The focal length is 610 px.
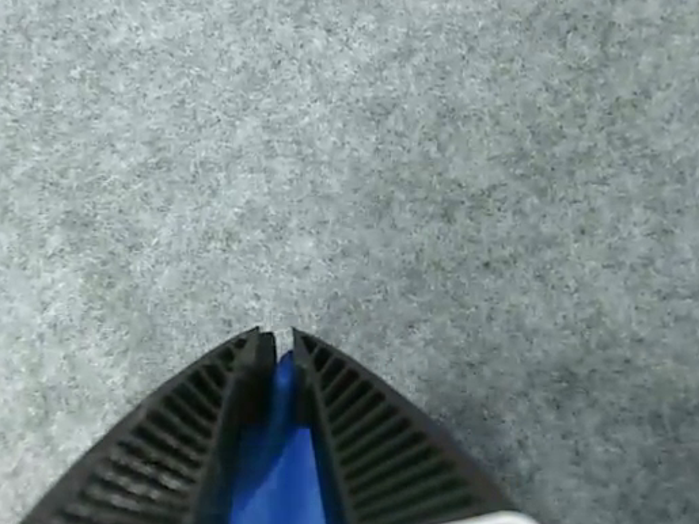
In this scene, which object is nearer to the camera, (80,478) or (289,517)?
(80,478)

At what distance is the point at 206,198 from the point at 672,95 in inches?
4.99

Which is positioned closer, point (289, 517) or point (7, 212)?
point (289, 517)

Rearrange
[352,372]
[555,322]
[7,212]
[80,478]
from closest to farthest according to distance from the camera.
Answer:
[80,478], [352,372], [555,322], [7,212]

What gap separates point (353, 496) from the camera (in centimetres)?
8.9

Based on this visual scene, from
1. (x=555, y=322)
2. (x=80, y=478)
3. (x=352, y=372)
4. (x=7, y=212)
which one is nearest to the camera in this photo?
(x=80, y=478)

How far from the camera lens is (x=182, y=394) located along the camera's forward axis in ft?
0.354

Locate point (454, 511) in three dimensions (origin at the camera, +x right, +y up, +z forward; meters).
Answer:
(0.014, -0.034, 0.086)

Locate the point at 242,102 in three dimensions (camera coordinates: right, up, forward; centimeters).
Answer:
(-3.2, 4.8, 18.4)

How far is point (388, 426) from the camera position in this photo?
0.333 ft

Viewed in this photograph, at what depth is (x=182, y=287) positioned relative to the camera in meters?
0.178

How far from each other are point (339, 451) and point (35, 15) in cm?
18.7

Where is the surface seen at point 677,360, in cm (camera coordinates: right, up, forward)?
(7.7, -2.3, 14.8)

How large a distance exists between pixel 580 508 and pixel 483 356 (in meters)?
0.040

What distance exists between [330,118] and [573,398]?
9.8 centimetres

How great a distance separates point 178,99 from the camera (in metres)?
0.188

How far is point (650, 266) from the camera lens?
0.153 m

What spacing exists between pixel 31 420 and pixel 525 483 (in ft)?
0.462

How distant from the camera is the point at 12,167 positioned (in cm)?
19.7

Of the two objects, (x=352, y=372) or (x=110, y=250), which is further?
(x=110, y=250)

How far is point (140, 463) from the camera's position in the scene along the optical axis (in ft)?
0.297

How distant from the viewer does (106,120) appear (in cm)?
19.3

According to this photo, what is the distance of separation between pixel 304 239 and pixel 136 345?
59mm
